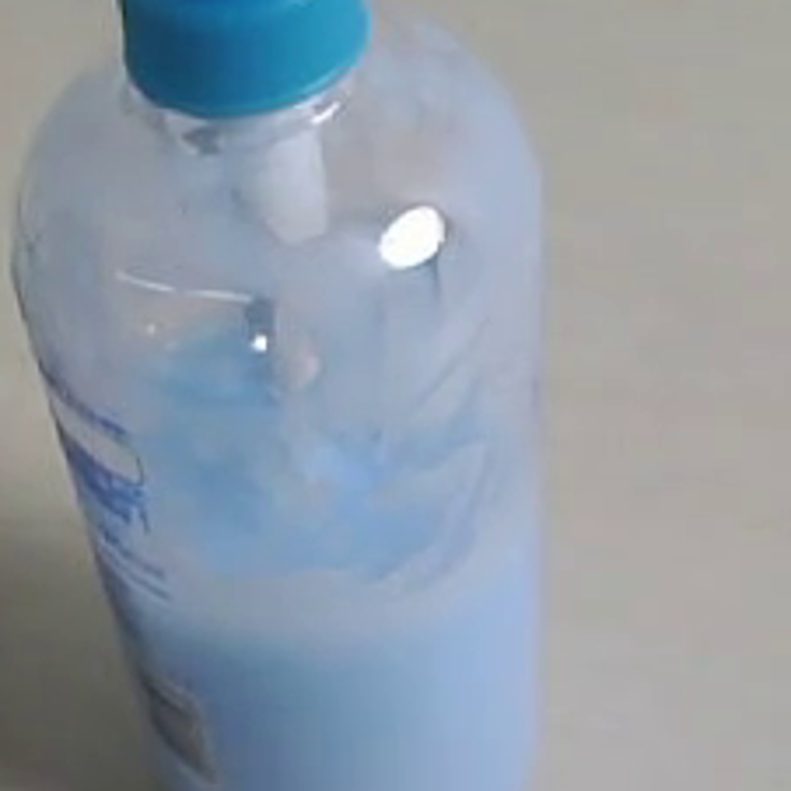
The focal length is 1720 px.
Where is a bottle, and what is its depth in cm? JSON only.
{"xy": [278, 211], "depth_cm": 24.8}
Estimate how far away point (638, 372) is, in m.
0.468
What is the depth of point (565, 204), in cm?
51.3
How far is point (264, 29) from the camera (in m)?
0.234
